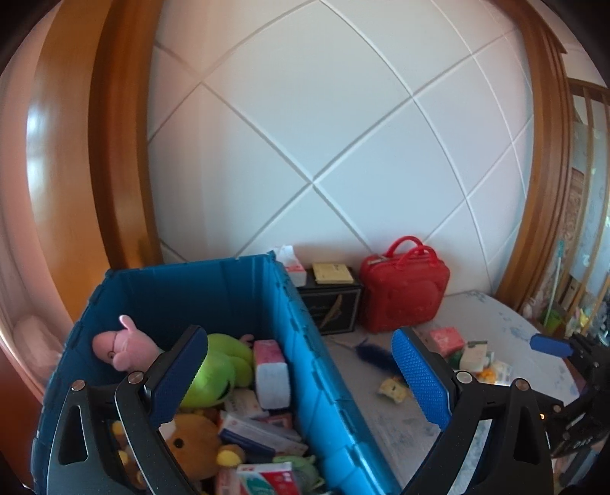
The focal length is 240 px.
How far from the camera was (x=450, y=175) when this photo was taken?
65.8cm

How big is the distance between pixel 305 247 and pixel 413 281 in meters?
0.333

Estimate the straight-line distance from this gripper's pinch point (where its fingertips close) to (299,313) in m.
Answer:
0.215

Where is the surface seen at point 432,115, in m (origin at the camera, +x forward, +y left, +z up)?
(0.554, -0.420, 0.461)

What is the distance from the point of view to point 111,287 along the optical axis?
0.388 m

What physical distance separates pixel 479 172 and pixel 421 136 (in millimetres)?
331

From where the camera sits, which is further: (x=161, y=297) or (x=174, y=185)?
(x=174, y=185)

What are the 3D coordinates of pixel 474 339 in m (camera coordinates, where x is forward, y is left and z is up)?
(0.646, -0.635, -0.293)

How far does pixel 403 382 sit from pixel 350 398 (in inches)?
15.62

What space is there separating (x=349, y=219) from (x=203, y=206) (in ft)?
1.378

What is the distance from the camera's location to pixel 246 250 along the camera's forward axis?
2.205 ft

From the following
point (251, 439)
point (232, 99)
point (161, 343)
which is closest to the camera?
point (251, 439)

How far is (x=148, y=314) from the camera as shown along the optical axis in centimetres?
48.1

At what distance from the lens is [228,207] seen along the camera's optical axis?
1.989ft

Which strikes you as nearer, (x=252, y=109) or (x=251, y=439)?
(x=251, y=439)

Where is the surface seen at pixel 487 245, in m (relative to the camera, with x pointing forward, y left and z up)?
(0.837, -0.866, 0.065)

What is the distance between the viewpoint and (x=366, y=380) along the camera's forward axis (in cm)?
54.9

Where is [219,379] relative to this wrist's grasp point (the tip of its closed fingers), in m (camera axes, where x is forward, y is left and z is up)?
(0.161, 0.116, -0.138)

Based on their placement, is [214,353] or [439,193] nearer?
[214,353]

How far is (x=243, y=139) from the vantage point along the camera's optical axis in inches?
20.88

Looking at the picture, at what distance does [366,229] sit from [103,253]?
74.8 centimetres

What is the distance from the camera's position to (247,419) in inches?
10.88

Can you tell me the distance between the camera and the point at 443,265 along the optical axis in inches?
25.76

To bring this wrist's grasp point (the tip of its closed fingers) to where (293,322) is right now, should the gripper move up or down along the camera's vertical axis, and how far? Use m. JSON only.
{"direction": "down", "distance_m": 0.057}

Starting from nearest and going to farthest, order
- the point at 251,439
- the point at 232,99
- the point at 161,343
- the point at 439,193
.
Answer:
1. the point at 251,439
2. the point at 232,99
3. the point at 161,343
4. the point at 439,193

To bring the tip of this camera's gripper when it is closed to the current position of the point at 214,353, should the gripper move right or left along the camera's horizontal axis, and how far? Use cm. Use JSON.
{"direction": "left", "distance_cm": 13.0}

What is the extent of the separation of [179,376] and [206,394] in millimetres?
264
